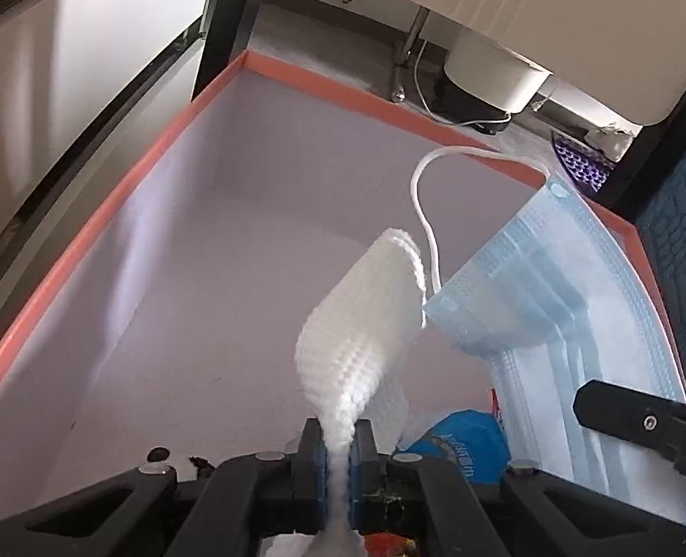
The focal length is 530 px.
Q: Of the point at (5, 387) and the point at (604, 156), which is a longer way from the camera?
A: the point at (604, 156)
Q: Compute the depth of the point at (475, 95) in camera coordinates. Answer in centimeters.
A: 151.0 cm
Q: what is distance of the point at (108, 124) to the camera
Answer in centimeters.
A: 62.7 cm
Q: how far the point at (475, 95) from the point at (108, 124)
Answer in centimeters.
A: 118.1 cm
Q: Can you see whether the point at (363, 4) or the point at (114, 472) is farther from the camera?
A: the point at (363, 4)
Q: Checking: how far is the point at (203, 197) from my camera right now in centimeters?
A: 37.6 cm
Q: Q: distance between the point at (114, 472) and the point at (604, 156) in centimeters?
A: 201.0 cm
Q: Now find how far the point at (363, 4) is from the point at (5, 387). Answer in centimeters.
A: 193.1 cm
